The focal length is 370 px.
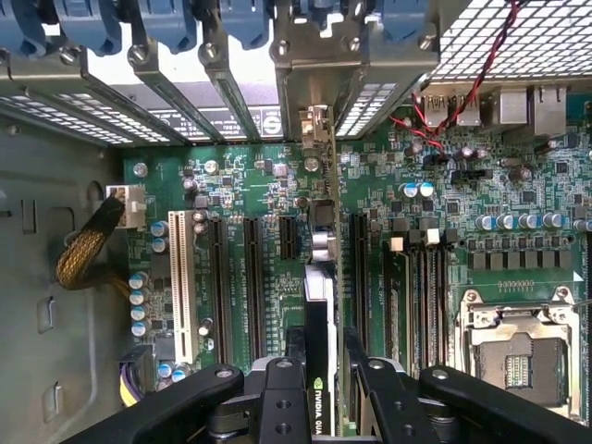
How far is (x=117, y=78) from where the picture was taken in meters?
0.111

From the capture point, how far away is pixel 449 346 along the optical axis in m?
0.217

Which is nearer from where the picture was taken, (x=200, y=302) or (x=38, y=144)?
(x=38, y=144)

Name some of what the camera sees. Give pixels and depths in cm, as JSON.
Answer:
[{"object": "motherboard", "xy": [250, 186], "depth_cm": 21.2}]

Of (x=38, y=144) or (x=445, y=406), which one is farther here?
(x=38, y=144)

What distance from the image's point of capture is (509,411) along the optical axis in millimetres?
87

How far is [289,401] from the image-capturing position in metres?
0.091

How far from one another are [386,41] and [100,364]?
20.3 centimetres

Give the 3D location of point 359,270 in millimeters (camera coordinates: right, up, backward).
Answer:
(36, -26, -212)

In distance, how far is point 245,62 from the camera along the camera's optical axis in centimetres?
10.6

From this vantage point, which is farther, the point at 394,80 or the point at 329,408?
the point at 329,408

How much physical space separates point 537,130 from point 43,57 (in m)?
0.212

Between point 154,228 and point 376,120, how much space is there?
0.132 m

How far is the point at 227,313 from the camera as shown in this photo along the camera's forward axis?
0.212m

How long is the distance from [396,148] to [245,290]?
0.396ft

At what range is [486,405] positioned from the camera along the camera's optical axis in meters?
0.089

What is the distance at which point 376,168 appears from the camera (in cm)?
21.3

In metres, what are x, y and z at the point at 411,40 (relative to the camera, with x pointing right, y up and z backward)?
(0.032, 0.052, -0.102)
